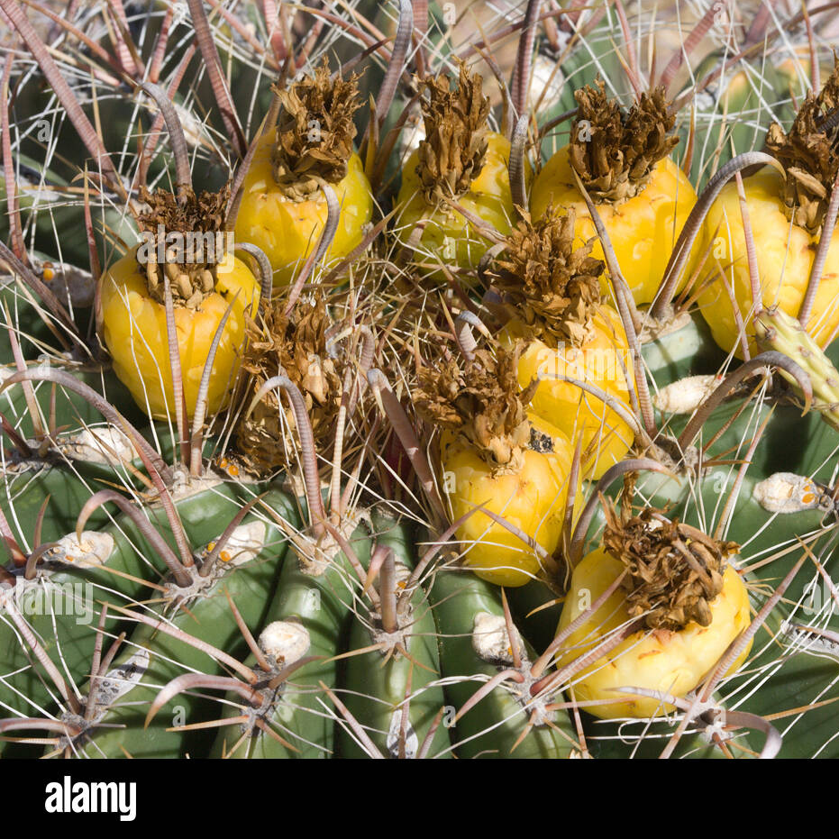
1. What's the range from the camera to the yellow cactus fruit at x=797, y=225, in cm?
25.1
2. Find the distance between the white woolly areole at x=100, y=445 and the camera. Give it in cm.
25.1
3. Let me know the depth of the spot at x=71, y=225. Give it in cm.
28.6
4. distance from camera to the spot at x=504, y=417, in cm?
22.4
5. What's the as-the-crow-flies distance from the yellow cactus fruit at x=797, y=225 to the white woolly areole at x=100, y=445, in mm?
131
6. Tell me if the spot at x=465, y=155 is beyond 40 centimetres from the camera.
No.
